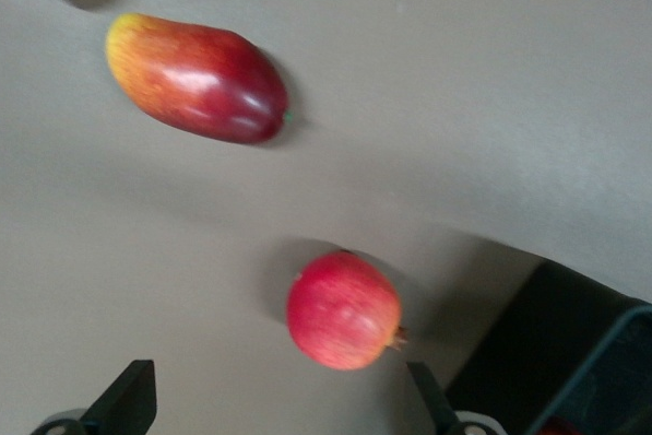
**vertical offset, wrist-cam image, gripper line to the oval fruit at (199, 78)**
Around 13.9 centimetres up, I think.

**The gripper needs to line up with the oval fruit at (199, 78); what side-to-side move does that take?**
5.2 centimetres left to line up with the oval fruit at (199, 78).

**Compute the depth of the oval fruit at (199, 78) in camera coordinates.**
Approximately 24.5 centimetres.

